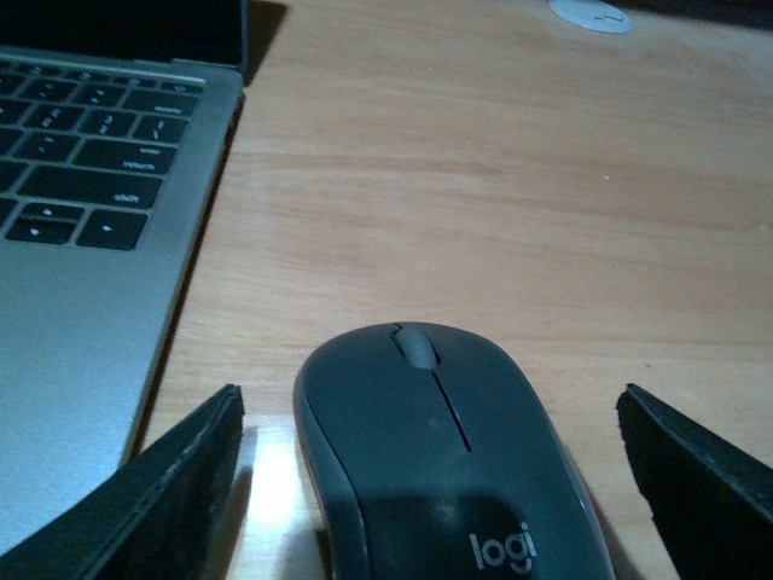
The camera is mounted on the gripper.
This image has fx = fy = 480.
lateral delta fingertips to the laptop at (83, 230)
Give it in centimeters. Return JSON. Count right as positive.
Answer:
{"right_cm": -10.1}
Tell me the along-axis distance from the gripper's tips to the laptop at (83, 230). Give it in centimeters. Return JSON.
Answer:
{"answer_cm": 6.0}
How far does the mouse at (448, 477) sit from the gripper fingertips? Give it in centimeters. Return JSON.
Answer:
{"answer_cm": 1.6}
